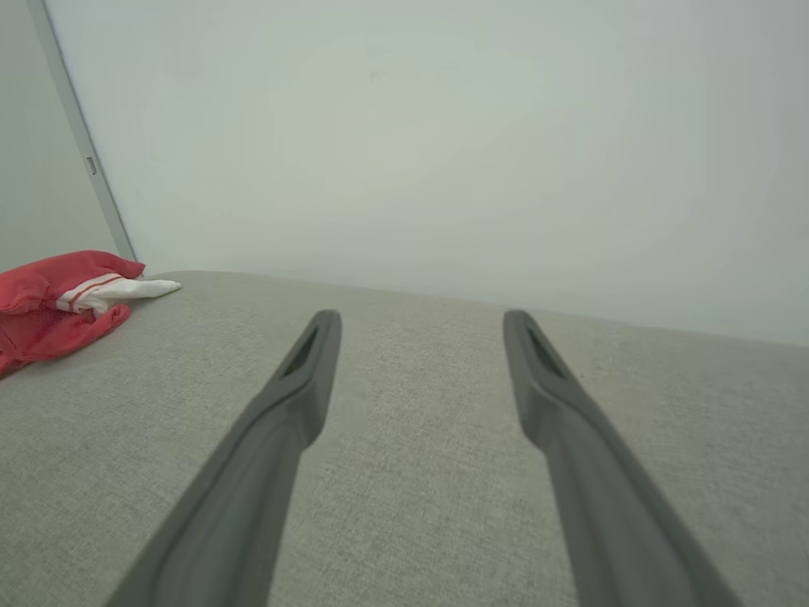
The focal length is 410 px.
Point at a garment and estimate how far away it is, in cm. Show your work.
Position in the image: (32, 312)
Opposite edges: (28, 264), (63, 356)
Size in the image = sqrt((63 - 28)**2 + (356 - 264)**2) = 98 px
True size ~ 9.6 cm
Distance from the camera = focal length * true size / size in the image = 410 * 9.6 / 98 = 40.2 cm
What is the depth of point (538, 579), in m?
0.19
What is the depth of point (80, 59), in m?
0.79
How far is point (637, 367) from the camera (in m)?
0.33
